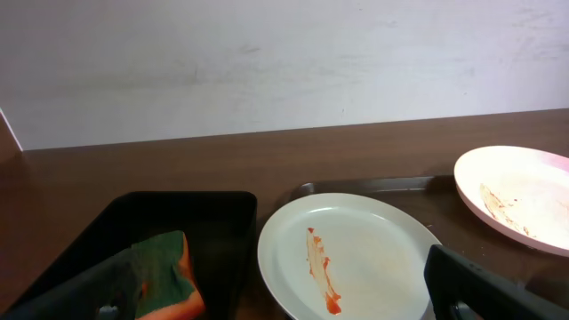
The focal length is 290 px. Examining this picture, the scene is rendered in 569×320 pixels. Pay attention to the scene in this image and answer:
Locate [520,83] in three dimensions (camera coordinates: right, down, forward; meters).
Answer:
(0.499, -0.165, 0.607)

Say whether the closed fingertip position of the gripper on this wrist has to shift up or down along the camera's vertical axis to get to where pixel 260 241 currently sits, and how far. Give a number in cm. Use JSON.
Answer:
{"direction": "down", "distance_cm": 4.6}

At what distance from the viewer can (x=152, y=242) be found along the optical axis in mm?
302

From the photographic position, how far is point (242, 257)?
293 mm

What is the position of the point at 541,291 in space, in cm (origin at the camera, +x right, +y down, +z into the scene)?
(23.7, 12.1, 26.5)

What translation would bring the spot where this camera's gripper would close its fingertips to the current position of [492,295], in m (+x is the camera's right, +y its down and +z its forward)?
(0.049, -0.002, -0.029)

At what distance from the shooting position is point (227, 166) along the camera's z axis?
19.88 inches

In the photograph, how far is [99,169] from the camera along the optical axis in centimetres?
52.5

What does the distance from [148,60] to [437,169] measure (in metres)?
0.550

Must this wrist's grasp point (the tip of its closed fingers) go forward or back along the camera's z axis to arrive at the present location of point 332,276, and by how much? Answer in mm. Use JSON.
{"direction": "forward", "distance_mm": 181}

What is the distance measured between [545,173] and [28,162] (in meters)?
0.885

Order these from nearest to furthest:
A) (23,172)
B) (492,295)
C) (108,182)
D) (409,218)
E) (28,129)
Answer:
1. (492,295)
2. (409,218)
3. (108,182)
4. (23,172)
5. (28,129)

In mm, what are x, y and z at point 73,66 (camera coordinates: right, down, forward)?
(-404, -180, 543)

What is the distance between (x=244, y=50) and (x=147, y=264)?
1.353 feet

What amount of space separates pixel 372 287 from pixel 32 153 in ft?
2.350

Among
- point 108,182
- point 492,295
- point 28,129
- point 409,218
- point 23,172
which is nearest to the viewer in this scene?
point 492,295

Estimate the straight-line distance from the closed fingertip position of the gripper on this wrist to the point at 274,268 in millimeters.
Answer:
191

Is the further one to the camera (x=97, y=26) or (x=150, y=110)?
(x=150, y=110)

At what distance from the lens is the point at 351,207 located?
35.5 centimetres

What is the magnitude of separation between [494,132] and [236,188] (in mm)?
510

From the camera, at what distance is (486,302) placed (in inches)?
2.64

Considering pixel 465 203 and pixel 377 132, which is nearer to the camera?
pixel 465 203

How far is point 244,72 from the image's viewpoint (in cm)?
56.5

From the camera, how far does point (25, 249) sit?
1.166 ft

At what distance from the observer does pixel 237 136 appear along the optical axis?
0.615m

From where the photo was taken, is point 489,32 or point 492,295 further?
point 489,32

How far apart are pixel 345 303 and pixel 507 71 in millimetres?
617
